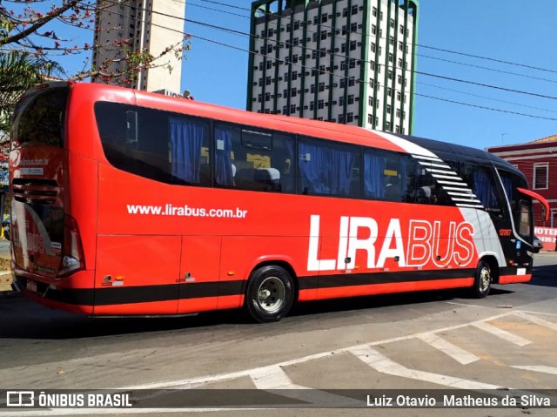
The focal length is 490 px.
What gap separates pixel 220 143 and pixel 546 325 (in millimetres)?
6863

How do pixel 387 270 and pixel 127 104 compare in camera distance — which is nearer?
pixel 127 104

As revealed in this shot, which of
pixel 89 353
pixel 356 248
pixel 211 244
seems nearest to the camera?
pixel 89 353

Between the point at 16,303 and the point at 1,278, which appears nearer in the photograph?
the point at 16,303

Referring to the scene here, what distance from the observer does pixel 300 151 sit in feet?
28.0

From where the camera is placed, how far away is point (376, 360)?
6.21m

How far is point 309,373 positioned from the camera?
5555 millimetres

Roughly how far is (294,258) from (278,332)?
4.44ft

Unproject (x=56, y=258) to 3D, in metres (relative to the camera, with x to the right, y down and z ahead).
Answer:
(-2.90, 0.65, 6.39)

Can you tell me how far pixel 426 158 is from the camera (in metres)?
10.7

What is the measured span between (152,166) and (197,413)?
11.8ft

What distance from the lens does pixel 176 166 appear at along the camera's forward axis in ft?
23.1

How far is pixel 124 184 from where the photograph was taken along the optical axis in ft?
21.4

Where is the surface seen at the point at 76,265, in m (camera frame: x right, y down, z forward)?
(-2.57, 0.72, 6.22)

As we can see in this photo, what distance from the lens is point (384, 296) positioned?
39.3ft

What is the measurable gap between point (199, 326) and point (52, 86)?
4.15 m

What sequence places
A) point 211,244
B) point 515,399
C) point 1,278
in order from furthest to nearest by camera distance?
point 1,278
point 211,244
point 515,399

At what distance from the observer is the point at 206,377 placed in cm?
531

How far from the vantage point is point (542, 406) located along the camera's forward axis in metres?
4.80

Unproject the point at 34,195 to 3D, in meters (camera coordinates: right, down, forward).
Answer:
(-3.36, -0.18, 6.76)

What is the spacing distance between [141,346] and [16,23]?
712cm

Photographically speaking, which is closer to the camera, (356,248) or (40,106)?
(40,106)

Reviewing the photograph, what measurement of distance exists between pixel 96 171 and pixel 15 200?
1.84 metres
